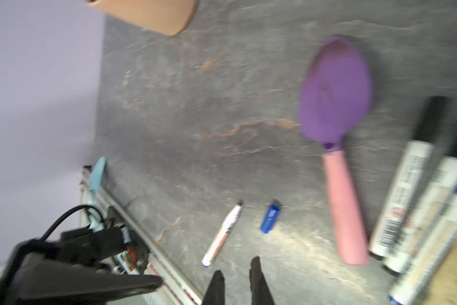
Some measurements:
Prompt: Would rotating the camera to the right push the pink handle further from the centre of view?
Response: no

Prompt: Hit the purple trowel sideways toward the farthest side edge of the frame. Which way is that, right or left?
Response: left

